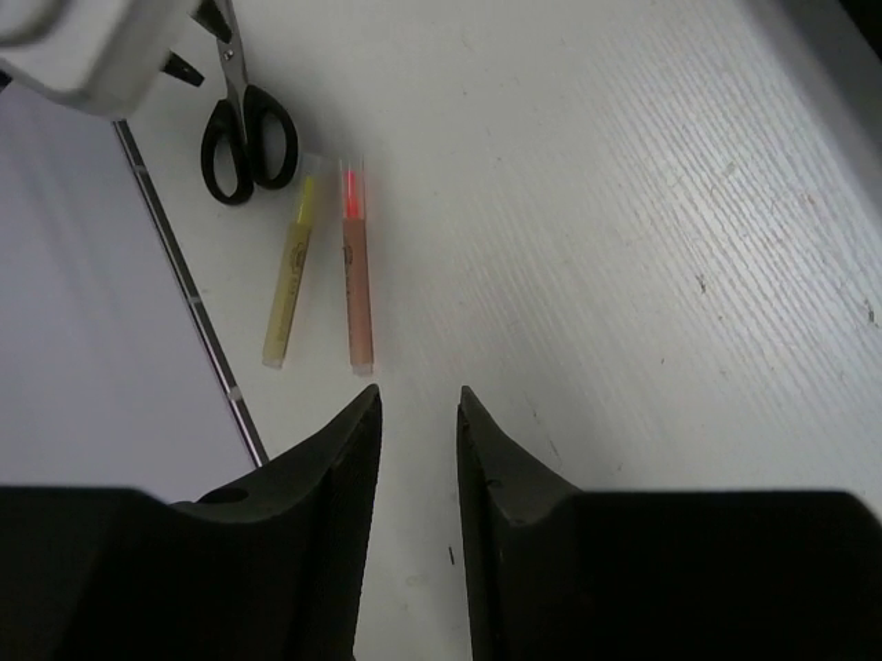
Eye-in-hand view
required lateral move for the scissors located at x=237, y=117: Left
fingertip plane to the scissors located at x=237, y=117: 21.3 centimeters
